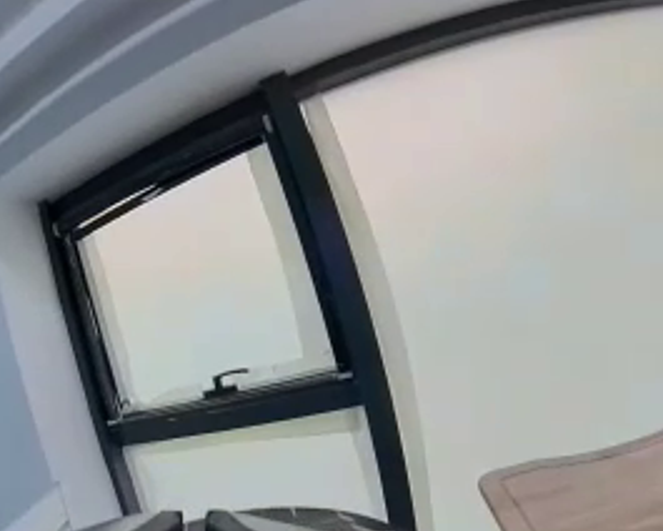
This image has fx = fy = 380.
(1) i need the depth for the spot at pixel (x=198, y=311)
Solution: 112.7 cm
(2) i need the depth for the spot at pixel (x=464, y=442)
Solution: 103.7 cm
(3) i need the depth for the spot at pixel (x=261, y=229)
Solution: 112.7 cm
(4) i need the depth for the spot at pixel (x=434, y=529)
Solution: 102.2 cm
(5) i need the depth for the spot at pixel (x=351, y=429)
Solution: 105.1 cm
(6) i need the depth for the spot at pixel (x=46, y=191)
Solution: 104.5 cm
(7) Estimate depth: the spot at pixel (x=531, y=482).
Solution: 60.6 cm
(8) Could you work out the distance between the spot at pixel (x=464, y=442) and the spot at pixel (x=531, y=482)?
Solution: 45.0 cm
